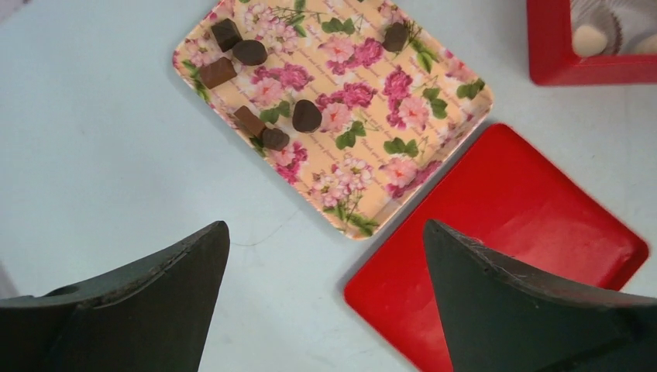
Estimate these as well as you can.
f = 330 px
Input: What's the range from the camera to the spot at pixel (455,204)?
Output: I'd say 348 mm.
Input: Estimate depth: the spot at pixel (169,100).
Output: The camera is 378 mm from the spot at pixel (169,100).
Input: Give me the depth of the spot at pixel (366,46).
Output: Roughly 363 mm.
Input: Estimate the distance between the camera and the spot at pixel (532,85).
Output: About 352 mm.
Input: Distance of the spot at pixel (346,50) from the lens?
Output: 364 mm, roughly.
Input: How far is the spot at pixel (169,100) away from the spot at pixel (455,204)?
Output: Somewhere around 338 mm.
